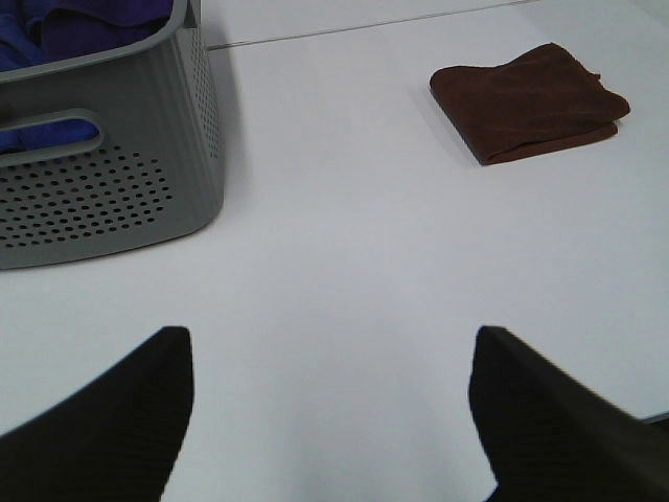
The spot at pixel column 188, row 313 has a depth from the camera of 0.424 m.
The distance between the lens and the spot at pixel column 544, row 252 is 0.452 m.
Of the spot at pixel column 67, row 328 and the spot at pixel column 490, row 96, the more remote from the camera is the spot at pixel column 490, row 96.
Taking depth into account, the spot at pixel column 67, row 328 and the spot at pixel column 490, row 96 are 0.490 m apart.
